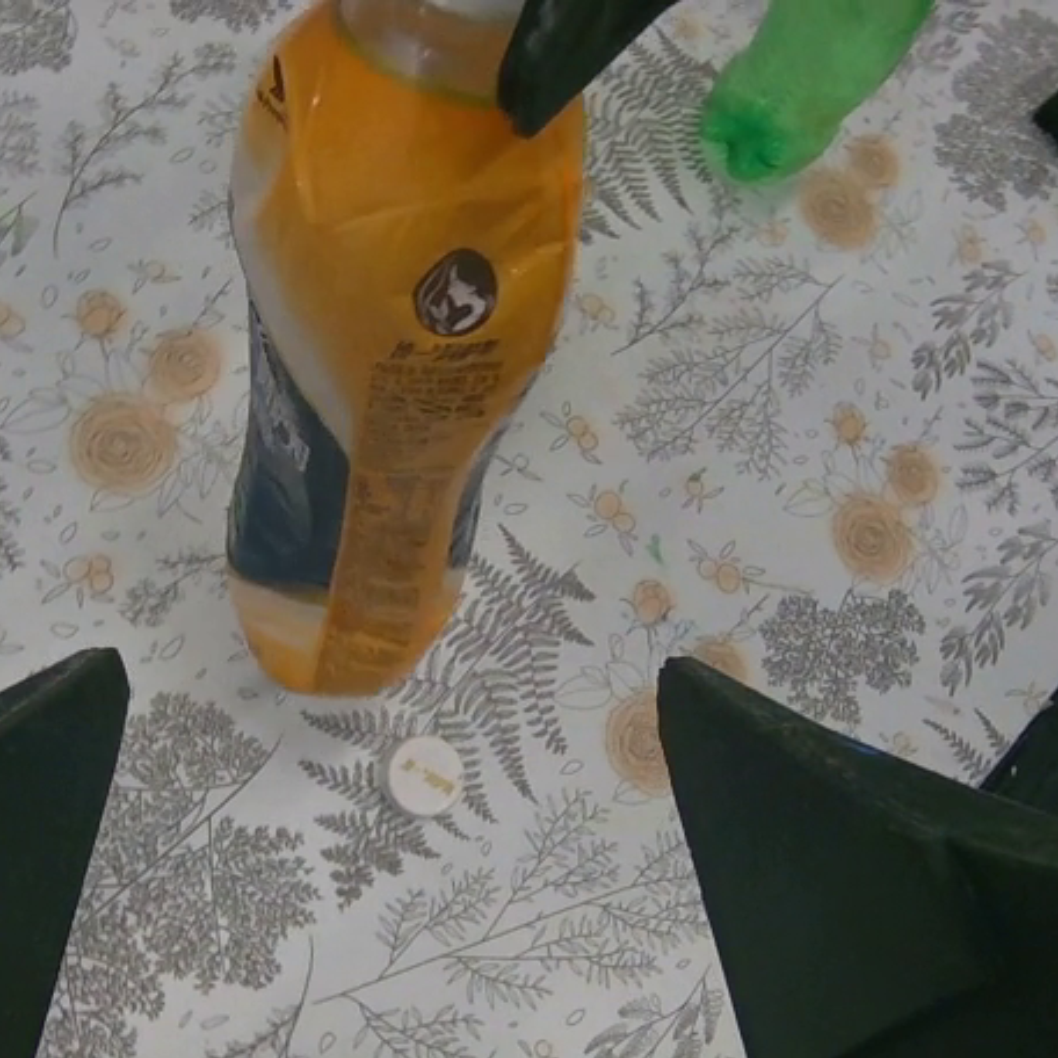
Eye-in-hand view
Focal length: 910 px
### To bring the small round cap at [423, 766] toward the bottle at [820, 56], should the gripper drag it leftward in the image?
No.

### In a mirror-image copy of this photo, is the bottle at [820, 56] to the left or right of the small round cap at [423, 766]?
Left.

